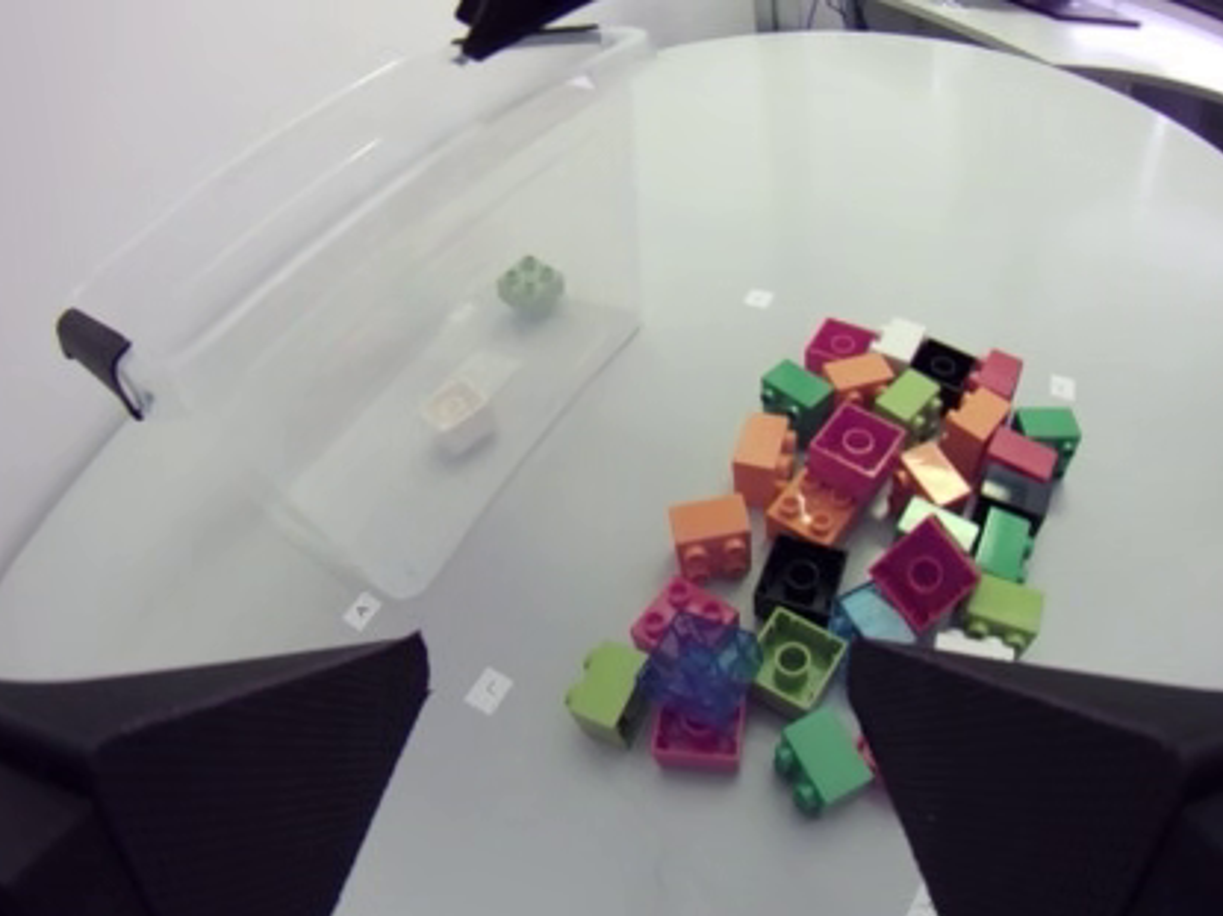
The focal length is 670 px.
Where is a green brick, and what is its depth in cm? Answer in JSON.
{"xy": [608, 708], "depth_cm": 22.8}
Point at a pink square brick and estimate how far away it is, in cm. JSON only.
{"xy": [920, 572], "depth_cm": 23.1}
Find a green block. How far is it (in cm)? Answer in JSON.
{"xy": [817, 755], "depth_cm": 20.5}
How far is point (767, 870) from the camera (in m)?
0.209
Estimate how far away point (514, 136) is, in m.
0.227
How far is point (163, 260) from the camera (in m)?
0.266
